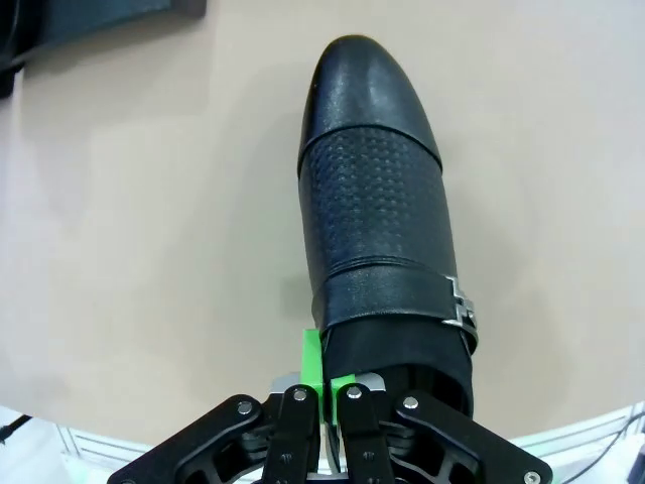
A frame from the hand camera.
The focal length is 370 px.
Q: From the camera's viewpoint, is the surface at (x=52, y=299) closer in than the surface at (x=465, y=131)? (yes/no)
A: no
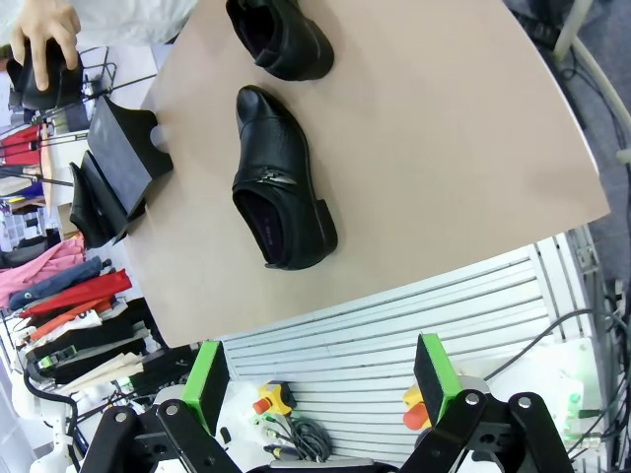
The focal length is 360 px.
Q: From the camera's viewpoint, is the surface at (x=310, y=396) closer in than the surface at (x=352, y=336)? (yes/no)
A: no
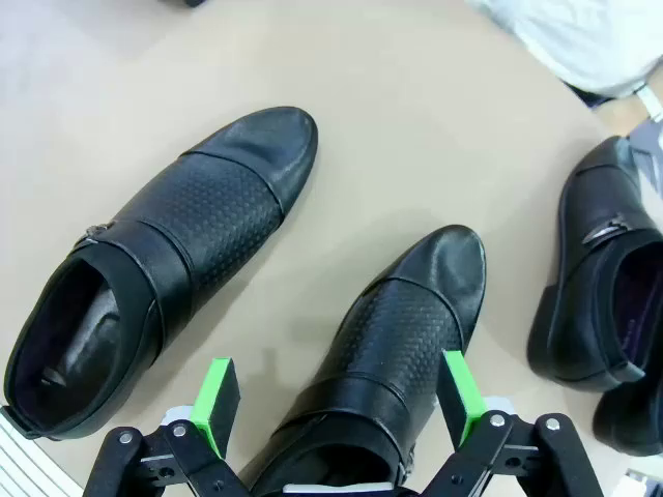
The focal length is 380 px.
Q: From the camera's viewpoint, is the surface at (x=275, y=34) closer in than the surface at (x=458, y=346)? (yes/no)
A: no
